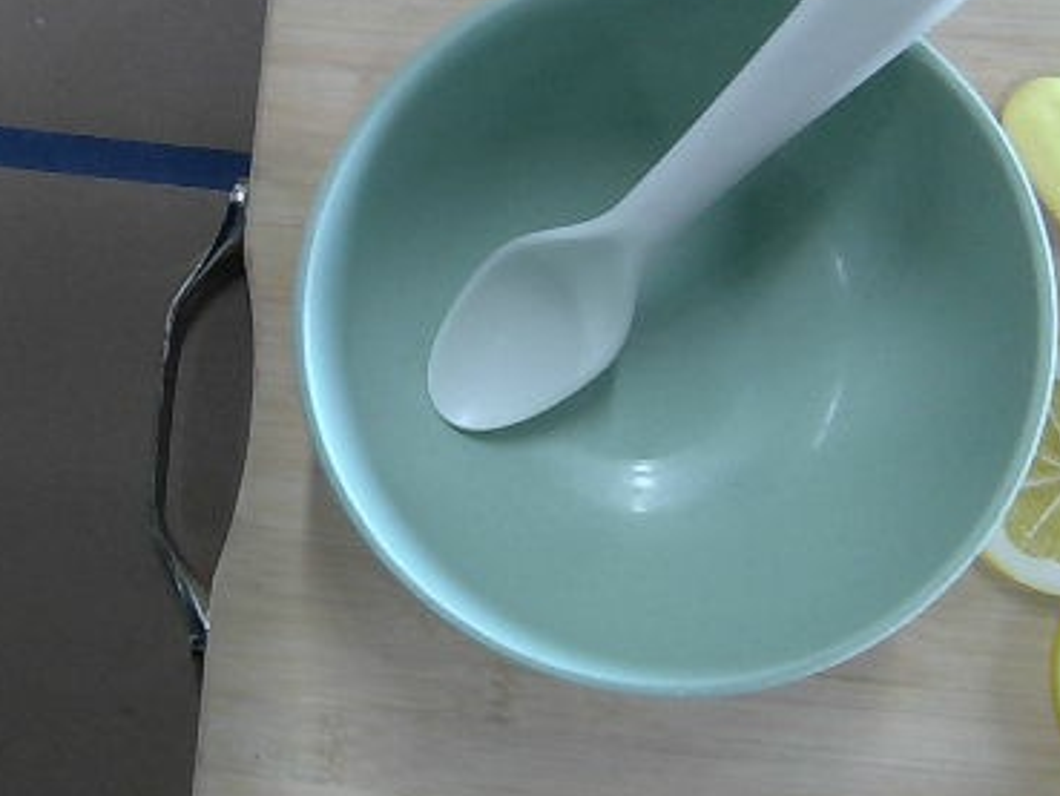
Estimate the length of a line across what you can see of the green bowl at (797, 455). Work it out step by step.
True size ≈ 13.5 cm
Edge pixels: (351, 140), (998, 514)
Apparent size = √((998 - 351)² + (514 - 140)²) = 747 px
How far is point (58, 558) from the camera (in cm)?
33.8
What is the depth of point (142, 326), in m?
0.34
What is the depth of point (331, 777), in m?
0.32
